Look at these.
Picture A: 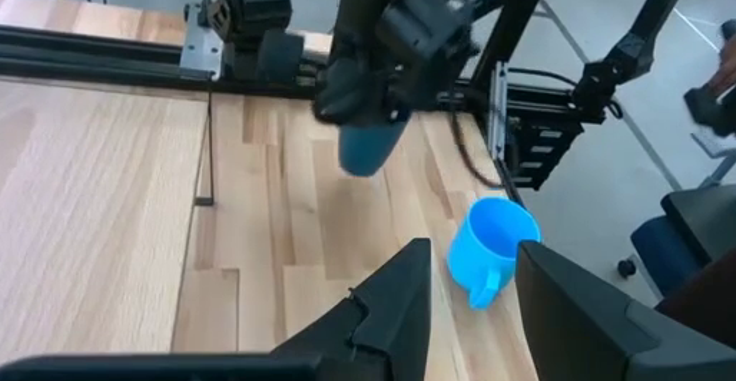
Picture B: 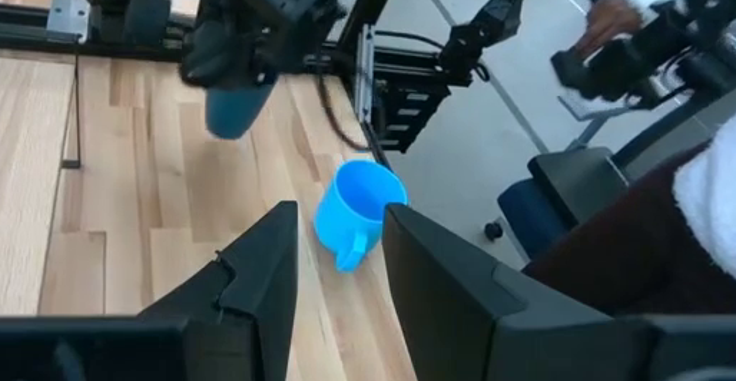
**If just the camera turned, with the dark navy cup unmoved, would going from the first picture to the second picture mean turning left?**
no

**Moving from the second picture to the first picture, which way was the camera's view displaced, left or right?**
left

